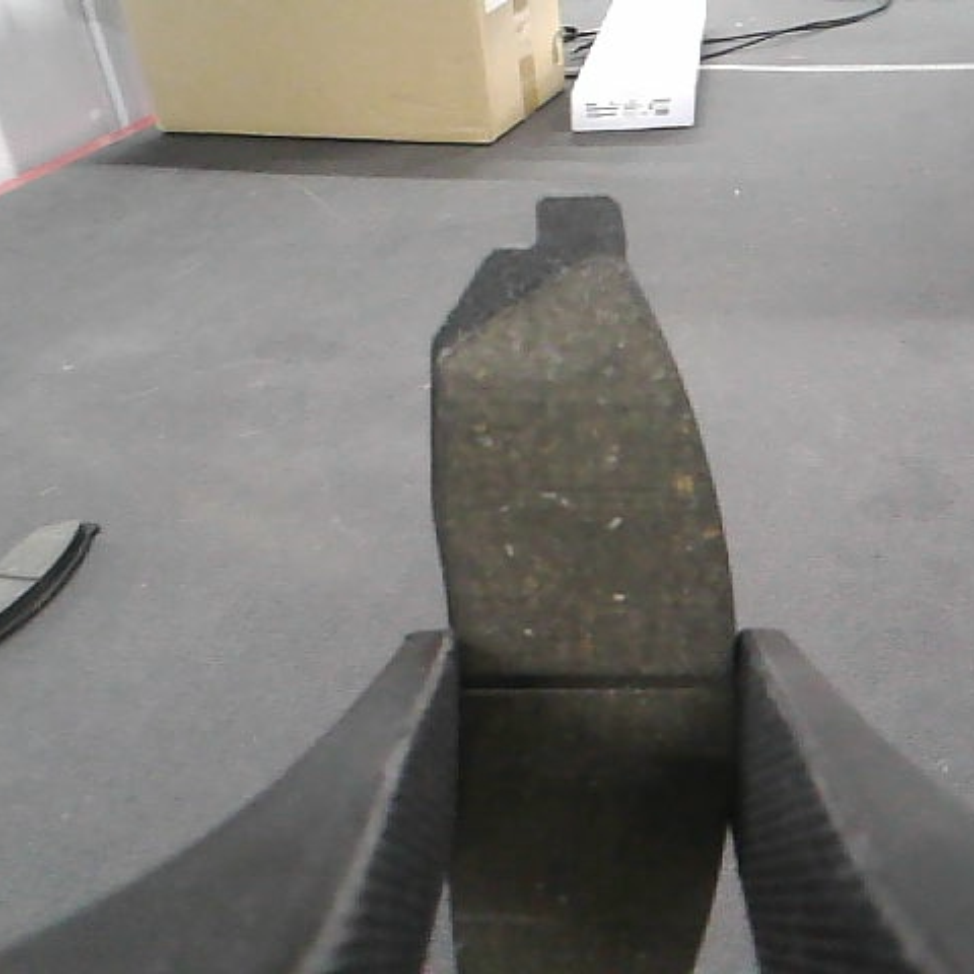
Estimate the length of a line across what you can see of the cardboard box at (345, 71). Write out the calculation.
True span ~ 50.9 cm
Opposite edges: (145, 71), (563, 71)
Apparent span = 563 - 145 = 418 px
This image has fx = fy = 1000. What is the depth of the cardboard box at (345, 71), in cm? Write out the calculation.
Depth = focal length * true span / apparent span = 1000 * 50.9 / 418 = 121.8 cm
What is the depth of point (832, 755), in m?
0.092
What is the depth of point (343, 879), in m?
0.073
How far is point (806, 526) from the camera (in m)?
0.524
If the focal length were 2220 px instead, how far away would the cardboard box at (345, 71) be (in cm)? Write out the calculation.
Depth = focal length * true span / apparent span = 2220 * 50.9 / 418 = 270.3 cm
